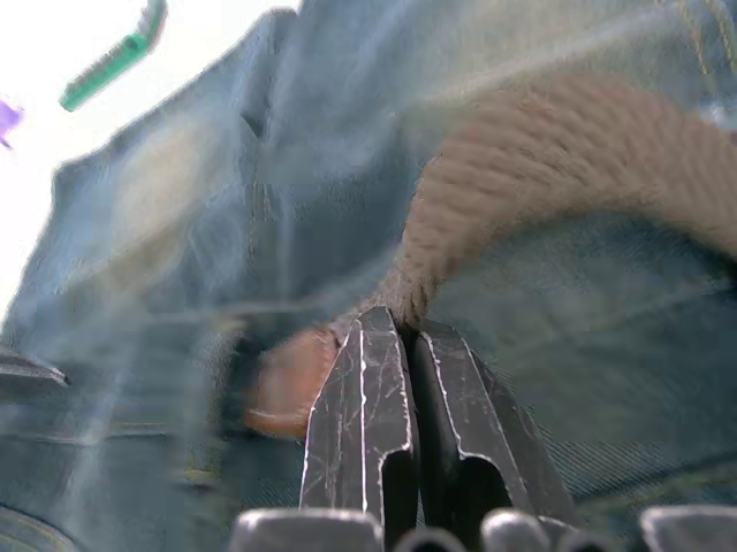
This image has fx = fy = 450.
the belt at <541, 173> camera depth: 3.2 inches
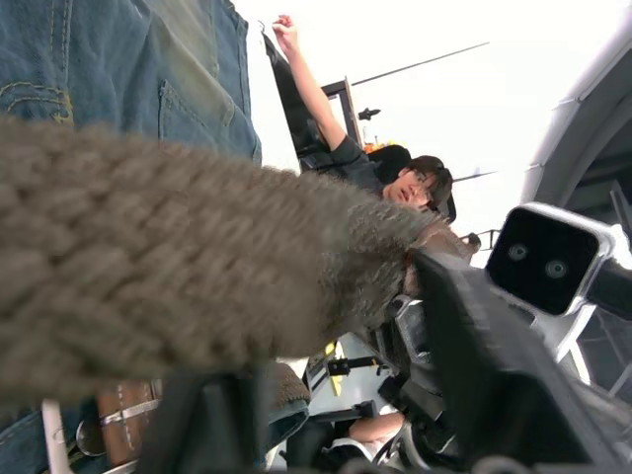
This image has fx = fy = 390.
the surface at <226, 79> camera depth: 17.1 inches
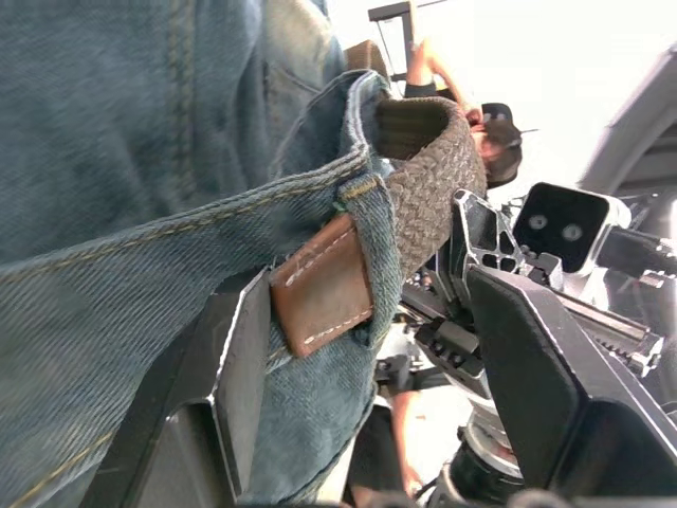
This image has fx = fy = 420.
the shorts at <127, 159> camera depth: 4.3 inches
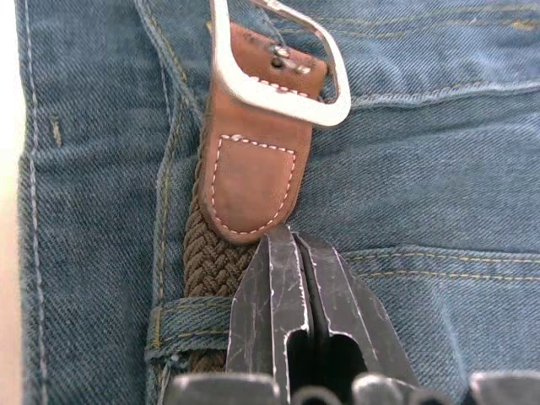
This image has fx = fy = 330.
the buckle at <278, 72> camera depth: 4.1 inches
